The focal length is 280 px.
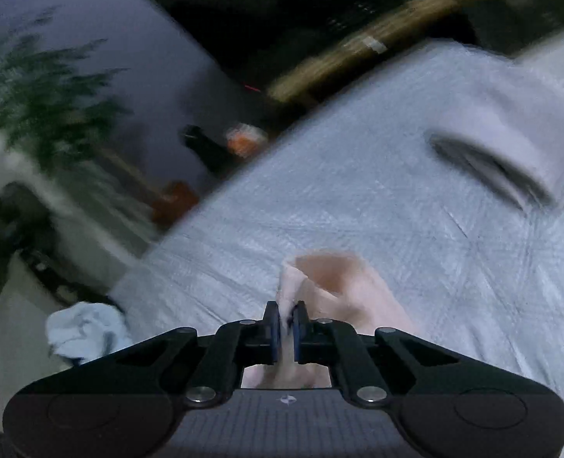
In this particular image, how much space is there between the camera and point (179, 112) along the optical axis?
1.364m

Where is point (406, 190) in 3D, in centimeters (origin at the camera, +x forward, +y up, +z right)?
(29.6, 4.4, 13.6)

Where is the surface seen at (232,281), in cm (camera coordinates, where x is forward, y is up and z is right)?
(40.8, -7.5, -7.2)

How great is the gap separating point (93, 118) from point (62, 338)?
92.1 cm

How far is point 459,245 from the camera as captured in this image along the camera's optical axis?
0.700 feet

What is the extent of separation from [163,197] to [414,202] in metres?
1.199

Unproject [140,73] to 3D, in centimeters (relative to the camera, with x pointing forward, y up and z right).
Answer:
(120.2, 80.2, -72.3)

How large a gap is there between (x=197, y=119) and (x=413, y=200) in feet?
4.497

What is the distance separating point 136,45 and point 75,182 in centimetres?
74.8

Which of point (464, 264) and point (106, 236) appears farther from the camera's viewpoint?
point (106, 236)

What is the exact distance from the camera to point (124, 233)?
1348mm

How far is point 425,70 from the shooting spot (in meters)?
0.441

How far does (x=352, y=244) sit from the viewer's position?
30.1cm

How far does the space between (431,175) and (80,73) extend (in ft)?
5.270

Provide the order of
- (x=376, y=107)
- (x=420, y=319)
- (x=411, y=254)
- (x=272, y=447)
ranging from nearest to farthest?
(x=272, y=447)
(x=420, y=319)
(x=411, y=254)
(x=376, y=107)

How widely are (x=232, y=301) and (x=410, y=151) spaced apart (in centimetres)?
30.4

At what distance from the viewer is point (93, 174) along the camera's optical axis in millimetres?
1216

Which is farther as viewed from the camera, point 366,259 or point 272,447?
point 366,259

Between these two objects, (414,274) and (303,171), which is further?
(303,171)

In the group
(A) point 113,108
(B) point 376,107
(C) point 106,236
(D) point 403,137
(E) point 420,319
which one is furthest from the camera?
(C) point 106,236

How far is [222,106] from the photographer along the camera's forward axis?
1.365 meters

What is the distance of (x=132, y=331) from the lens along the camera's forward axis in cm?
54.3

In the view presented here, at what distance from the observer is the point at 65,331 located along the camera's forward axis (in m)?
0.521
